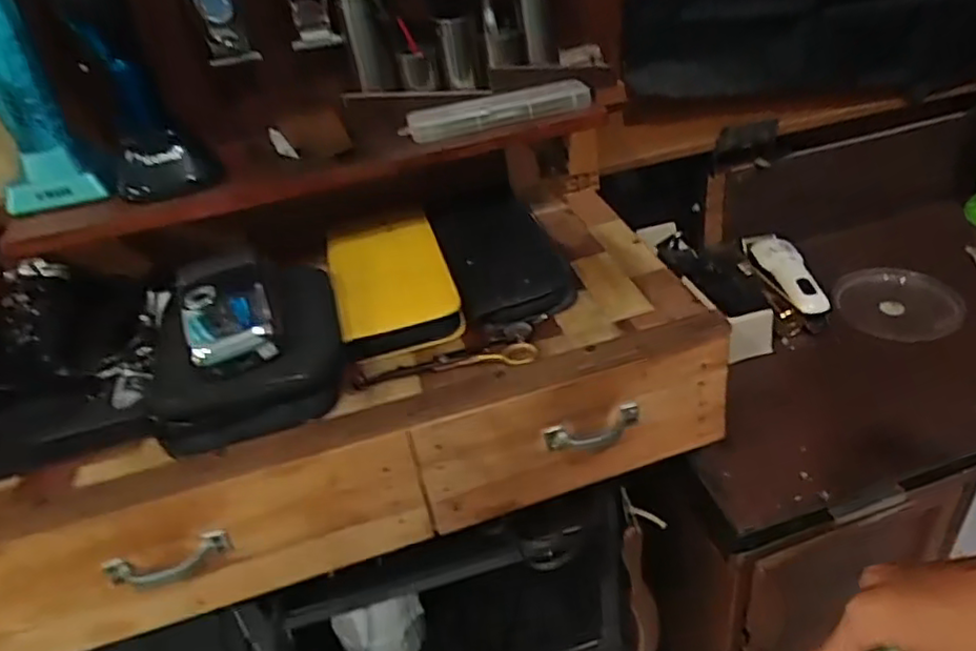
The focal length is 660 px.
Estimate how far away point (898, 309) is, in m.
0.733
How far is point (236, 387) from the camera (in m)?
0.453
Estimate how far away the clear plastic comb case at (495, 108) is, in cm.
57.3
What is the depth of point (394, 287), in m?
0.563
